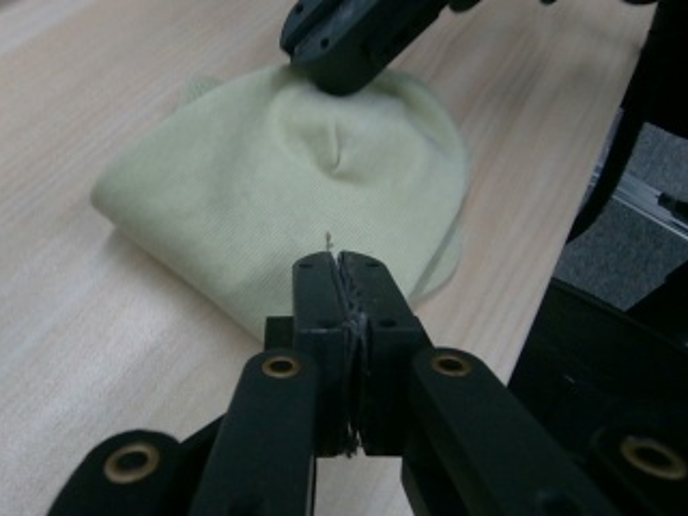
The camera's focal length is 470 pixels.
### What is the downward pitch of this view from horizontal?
59 degrees.

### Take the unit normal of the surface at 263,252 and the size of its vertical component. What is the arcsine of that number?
78 degrees.

